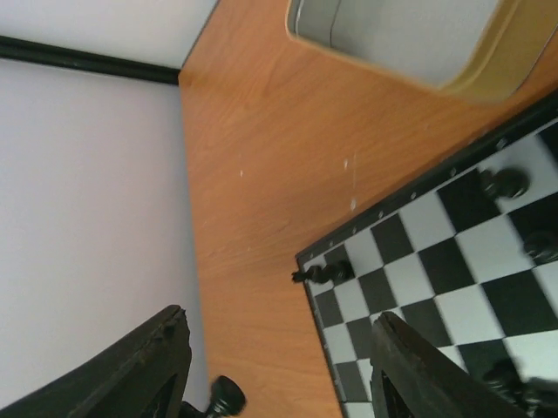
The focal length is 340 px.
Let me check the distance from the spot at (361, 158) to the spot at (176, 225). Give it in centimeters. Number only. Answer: 50.1
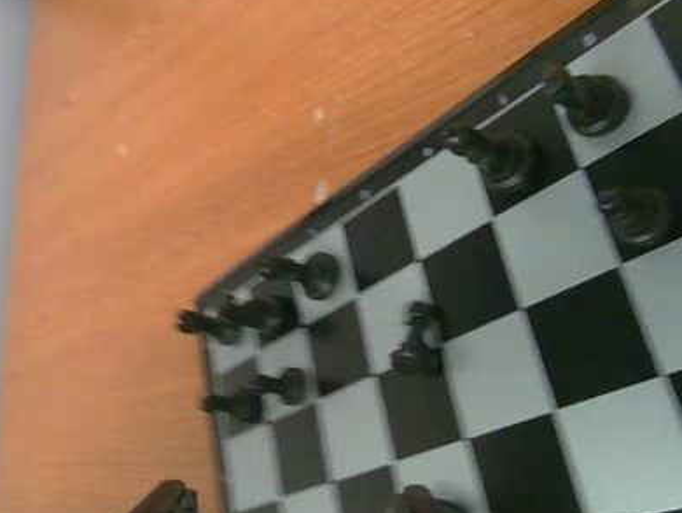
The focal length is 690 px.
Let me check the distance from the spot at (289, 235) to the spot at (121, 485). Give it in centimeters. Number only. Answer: 20.9
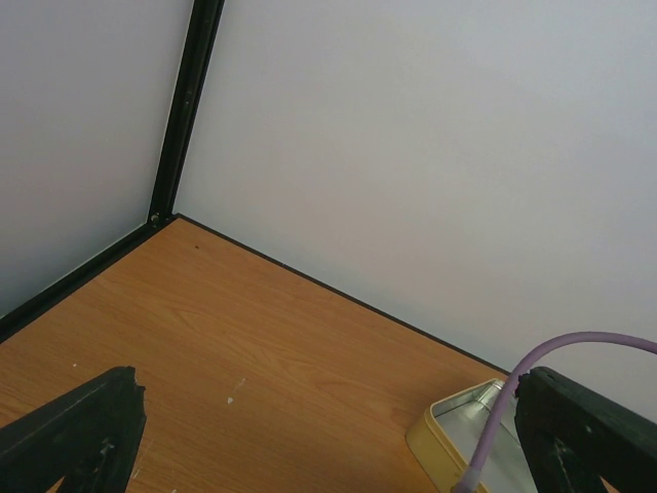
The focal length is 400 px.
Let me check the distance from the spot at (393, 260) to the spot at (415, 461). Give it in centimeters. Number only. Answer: 31.4
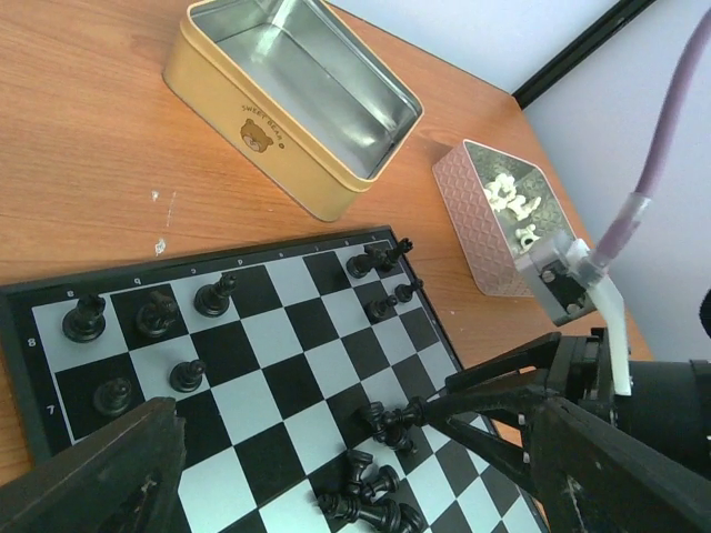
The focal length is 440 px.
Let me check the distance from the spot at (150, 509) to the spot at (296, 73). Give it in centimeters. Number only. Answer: 42.8
